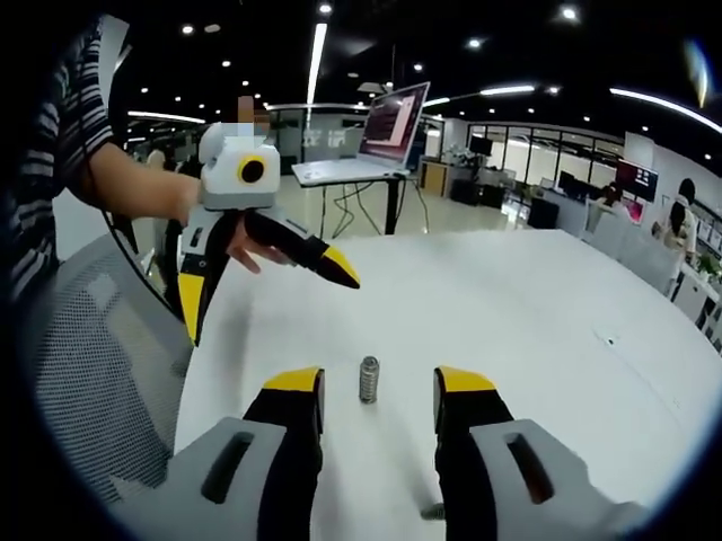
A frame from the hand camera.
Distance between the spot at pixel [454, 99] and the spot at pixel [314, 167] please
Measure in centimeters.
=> 592.3
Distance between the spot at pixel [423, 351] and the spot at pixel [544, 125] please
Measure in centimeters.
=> 655.8
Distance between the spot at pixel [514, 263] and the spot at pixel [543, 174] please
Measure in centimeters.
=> 572.3
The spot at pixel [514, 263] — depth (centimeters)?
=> 48.3
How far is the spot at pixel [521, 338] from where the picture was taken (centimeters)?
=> 27.1
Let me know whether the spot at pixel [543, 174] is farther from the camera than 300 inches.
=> nope
